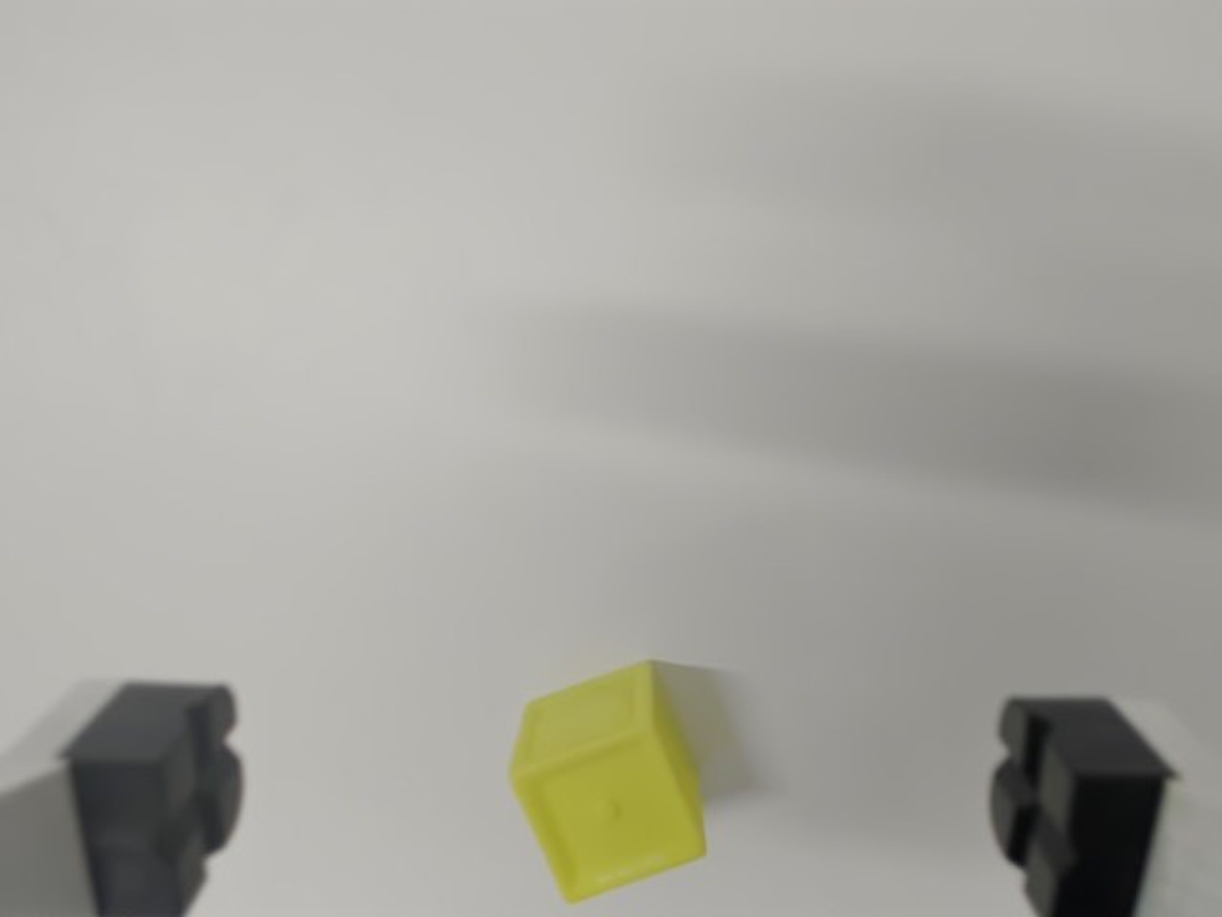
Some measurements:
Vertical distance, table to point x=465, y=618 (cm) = 0.0
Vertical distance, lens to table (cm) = 35.9
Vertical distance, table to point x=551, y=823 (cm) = 5.0
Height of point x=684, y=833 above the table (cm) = 5.0
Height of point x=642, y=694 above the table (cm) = 2.8
